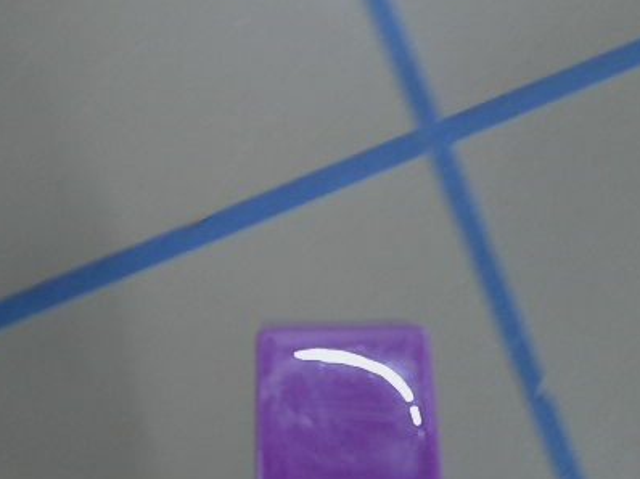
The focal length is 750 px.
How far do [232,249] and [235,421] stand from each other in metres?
0.063

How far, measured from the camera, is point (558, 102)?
11.55 inches

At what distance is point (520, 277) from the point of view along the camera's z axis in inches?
11.14

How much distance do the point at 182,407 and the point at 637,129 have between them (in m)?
0.202

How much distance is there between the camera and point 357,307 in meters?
0.277

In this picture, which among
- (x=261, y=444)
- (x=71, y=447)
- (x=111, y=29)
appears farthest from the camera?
(x=111, y=29)

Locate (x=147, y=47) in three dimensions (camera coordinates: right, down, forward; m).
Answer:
(-0.065, -0.072, 0.283)

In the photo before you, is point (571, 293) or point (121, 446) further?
point (571, 293)

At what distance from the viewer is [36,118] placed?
0.905 ft

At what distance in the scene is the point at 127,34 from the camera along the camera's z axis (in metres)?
0.283

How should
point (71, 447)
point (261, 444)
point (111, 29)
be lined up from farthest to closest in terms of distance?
1. point (111, 29)
2. point (71, 447)
3. point (261, 444)

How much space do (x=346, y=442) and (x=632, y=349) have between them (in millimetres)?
193

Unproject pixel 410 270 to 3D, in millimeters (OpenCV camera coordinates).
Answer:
(34, 12, 280)

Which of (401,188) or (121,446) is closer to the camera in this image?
(121,446)

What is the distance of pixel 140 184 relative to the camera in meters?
0.276

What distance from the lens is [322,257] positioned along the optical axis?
278mm

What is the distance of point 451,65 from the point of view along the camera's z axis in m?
0.292

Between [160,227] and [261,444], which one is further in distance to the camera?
[160,227]

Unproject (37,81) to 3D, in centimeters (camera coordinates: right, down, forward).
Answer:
(-10.5, -5.9, 27.8)

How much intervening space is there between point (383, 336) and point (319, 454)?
2.4 centimetres

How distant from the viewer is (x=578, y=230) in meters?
0.287

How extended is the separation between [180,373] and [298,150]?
0.094 metres
